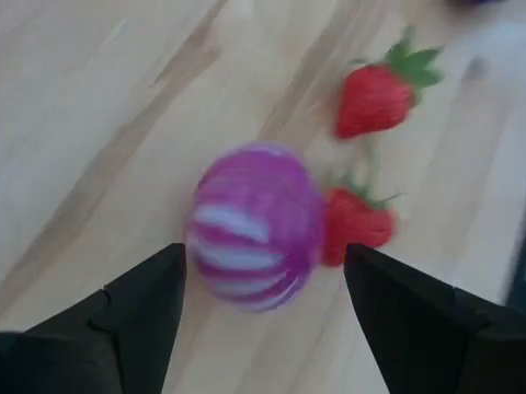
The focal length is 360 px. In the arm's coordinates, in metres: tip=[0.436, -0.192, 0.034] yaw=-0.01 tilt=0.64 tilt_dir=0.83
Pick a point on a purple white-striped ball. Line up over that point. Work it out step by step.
Purple white-striped ball: pixel (255, 241)
Spot straight below the gripper: (269, 261)
Offset right in the picture ≈ -0.009 m
Offset up in the picture ≈ 0.007 m
Picture right, in the arm's axes = (cos(yaw), sin(yaw)) = (cos(-0.01), sin(-0.01)) = (1.000, -0.010)
Picture up, in the arm's axes = (-sin(yaw), cos(yaw)) = (0.010, 1.000)
Move = offset right × picture right + offset up × picture up = -0.009 × (1.000, -0.010) + 0.007 × (0.010, 1.000) = (-0.009, 0.007) m
New position = tip + move = (0.436, -0.192) + (-0.009, 0.007) = (0.427, -0.185) m
Distance to move = √((-0.009)² + 0.007²) = 0.011 m
Already lined up (within 0.02 m)? 0.011 < 0.02, so yes
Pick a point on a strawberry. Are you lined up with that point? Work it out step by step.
Strawberry: pixel (355, 219)
Spot straight below the gripper: (269, 261)
Offset right in the picture ≈ 0.045 m
Offset up in the picture ≈ 0.014 m
Picture right, in the arm's axes = (cos(yaw), sin(yaw)) = (cos(-0.01), sin(-0.01)) = (1.000, -0.010)
Picture up, in the arm's axes = (-sin(yaw), cos(yaw)) = (0.010, 1.000)
Move = offset right × picture right + offset up × picture up = 0.045 × (1.000, -0.010) + 0.014 × (0.010, 1.000) = (0.045, 0.014) m
New position = tip + move = (0.436, -0.192) + (0.045, 0.014) = (0.481, -0.178) m
Distance to move = √(0.045² + 0.014²) = 0.047 m
Lined up (within 0.02 m)? 0.047 ≥ 0.02, so no
